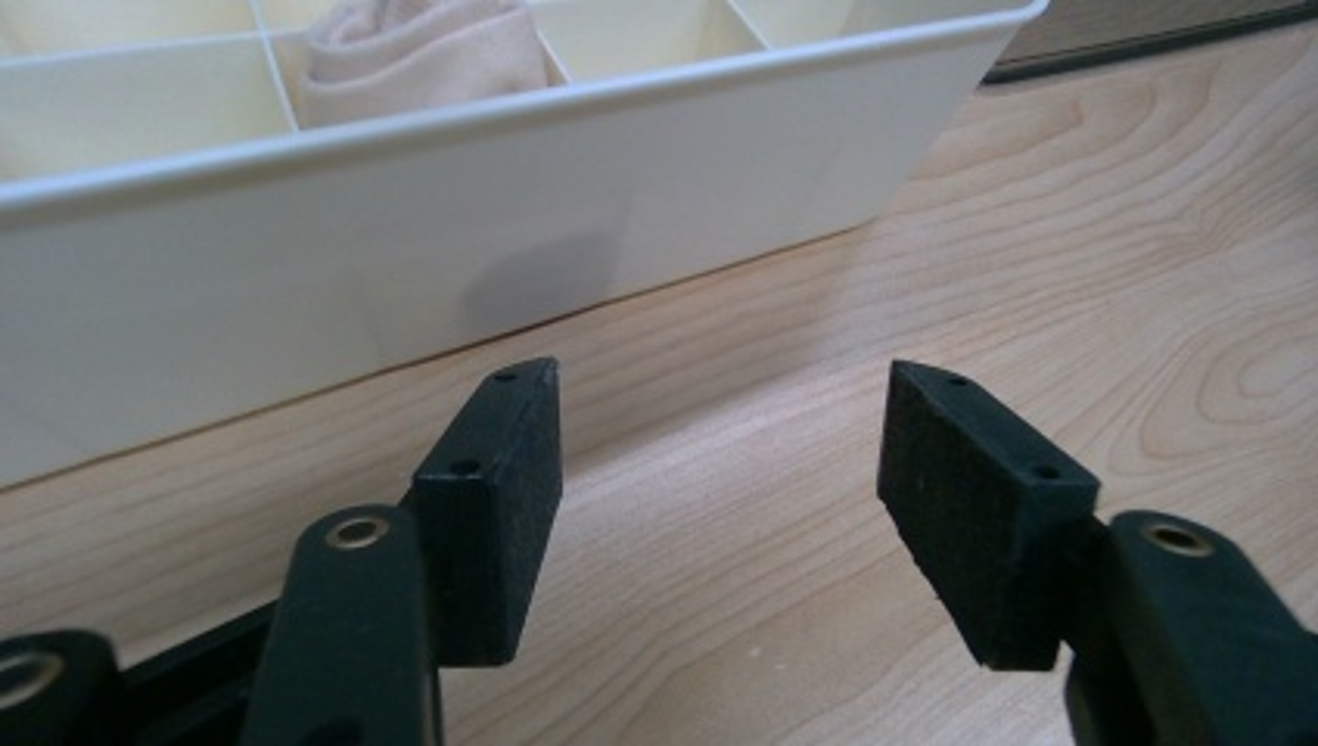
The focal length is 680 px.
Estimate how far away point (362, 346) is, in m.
0.146
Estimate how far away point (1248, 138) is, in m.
0.292
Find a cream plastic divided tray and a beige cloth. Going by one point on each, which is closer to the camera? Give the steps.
Cream plastic divided tray: at (250, 256), depth ≈ 10.8 cm
Beige cloth: at (405, 54), depth ≈ 13.3 cm
Compare the depths: 10.8 < 13.3
Answer: cream plastic divided tray
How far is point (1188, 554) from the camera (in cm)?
6.3
